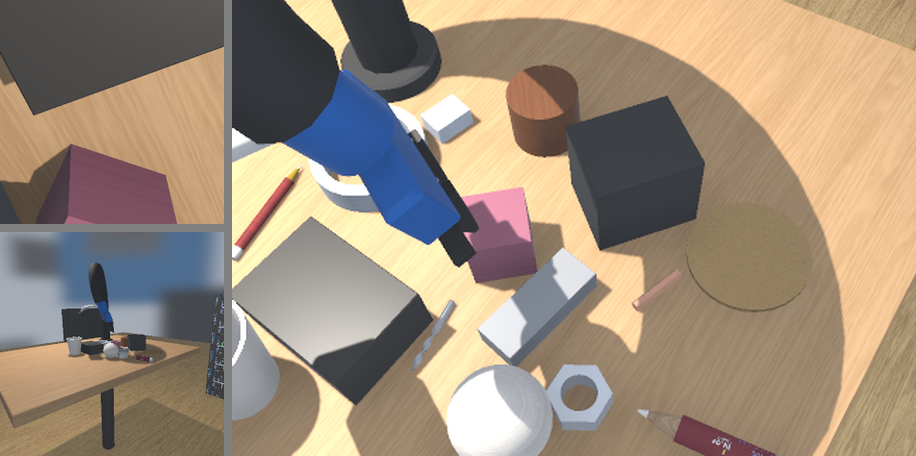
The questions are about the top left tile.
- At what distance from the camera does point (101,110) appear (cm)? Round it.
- I'd say 21 centimeters.
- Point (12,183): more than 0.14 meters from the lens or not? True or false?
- True.
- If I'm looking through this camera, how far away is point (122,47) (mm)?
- Estimated at 149 millimeters.
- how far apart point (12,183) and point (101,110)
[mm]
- About 57 millimeters, straight-line.
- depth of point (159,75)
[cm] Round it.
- Point (159,75) sits about 20 centimeters away.
